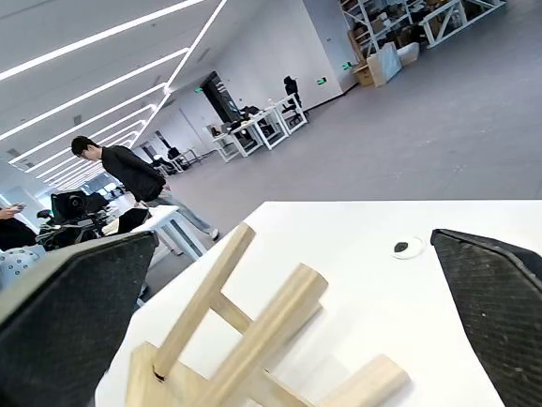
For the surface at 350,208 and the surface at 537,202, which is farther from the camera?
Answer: surface at 350,208
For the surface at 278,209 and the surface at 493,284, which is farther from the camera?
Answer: surface at 278,209
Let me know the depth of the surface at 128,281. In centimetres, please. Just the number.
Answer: 8.3
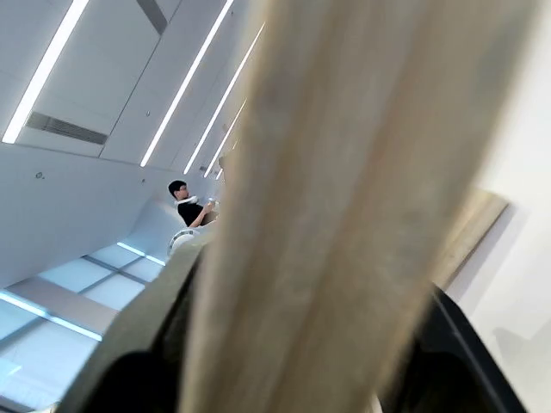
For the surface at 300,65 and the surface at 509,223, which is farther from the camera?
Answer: surface at 509,223
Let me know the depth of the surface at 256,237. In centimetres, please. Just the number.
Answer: 6.7
